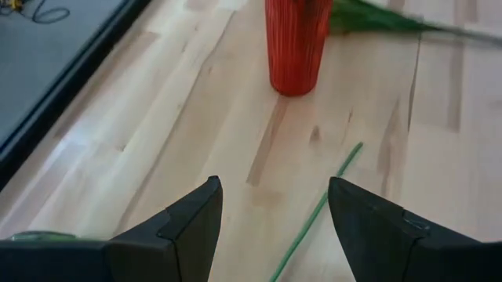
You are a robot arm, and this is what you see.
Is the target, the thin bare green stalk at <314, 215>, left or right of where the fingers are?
right

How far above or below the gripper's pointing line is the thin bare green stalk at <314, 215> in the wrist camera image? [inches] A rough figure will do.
down by 3

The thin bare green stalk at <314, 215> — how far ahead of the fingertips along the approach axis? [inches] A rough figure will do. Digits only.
3

